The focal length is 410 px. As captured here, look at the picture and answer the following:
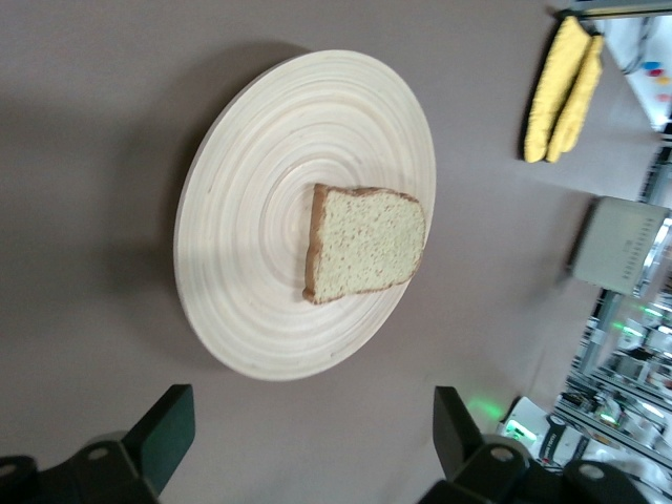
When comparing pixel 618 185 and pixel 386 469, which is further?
pixel 618 185

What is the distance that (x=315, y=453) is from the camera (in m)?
0.543

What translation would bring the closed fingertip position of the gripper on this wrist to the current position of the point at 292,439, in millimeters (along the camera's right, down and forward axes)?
(-47, 162, 334)

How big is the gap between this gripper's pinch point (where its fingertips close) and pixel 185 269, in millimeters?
161

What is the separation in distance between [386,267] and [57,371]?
1.000ft

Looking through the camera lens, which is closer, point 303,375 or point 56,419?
point 56,419

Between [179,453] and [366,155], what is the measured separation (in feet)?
1.076

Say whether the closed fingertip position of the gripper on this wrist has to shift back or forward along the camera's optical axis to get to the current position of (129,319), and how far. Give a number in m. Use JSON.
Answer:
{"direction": "forward", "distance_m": 0.143}

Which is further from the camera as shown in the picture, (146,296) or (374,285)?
(374,285)

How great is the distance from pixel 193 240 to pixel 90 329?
9.8cm

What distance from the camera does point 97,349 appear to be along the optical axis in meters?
0.295

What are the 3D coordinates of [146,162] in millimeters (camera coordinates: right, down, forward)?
(-134, -65, 281)

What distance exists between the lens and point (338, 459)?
1.941 feet

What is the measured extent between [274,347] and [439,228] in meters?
0.316

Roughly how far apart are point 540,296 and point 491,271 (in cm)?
39.2

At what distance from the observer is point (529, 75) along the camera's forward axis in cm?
63.7

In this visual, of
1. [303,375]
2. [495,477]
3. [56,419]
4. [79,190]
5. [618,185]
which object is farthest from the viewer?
[618,185]

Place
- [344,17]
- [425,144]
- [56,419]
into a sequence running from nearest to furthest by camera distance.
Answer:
[56,419], [344,17], [425,144]

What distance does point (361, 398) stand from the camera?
583mm

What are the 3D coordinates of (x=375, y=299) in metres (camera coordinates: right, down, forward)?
(0.041, 0.049, 0.464)

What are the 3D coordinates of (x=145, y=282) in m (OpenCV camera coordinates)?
(-0.147, 0.020, 0.308)

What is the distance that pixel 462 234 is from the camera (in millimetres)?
643

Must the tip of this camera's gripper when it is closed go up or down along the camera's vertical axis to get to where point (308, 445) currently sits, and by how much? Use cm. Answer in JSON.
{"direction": "down", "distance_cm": 18.3}

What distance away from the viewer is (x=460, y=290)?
27.69 inches

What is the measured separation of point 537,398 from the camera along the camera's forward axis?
1471 mm

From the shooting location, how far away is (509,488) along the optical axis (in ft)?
0.301
